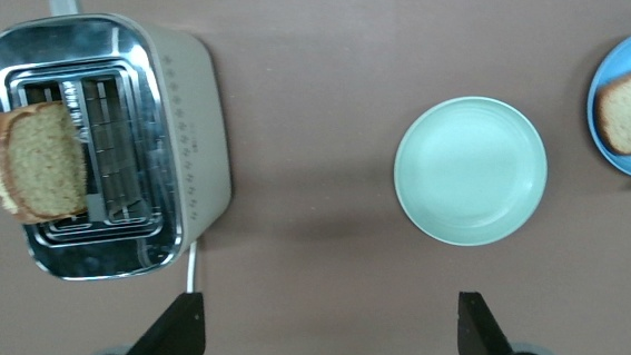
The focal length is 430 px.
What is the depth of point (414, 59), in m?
0.566
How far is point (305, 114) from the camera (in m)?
0.574
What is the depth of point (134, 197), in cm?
41.7
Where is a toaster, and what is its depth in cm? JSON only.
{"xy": [135, 82], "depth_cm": 38.4}
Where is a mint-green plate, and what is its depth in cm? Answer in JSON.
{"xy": [471, 158], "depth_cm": 57.9}
